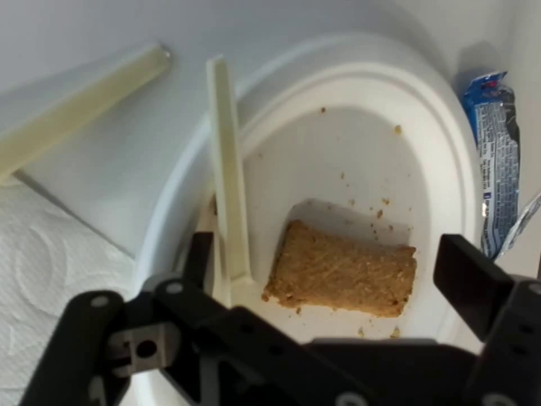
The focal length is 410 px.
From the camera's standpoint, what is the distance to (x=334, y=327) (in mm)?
222

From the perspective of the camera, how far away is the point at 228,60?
0.158 m

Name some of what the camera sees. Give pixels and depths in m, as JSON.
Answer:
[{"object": "plate", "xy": [456, 168], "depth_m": 0.241}]

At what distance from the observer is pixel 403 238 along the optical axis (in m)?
0.244

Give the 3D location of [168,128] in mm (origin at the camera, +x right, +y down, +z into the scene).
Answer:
(-37, -27, 149)

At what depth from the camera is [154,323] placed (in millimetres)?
110

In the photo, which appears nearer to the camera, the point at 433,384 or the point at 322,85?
the point at 433,384

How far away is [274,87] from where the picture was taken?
15.4cm

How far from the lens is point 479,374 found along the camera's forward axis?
0.253 ft

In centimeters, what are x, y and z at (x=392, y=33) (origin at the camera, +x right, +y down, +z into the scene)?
(6.0, -8.4, 21.0)

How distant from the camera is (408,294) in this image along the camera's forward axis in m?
0.230

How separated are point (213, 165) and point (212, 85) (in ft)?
0.088

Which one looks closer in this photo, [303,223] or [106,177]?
[106,177]

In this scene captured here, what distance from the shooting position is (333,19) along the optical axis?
185 mm

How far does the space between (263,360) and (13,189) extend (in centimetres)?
9.3

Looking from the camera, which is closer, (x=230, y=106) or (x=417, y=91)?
(x=230, y=106)

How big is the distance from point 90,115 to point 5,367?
86mm

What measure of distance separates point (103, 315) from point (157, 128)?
7.2 centimetres
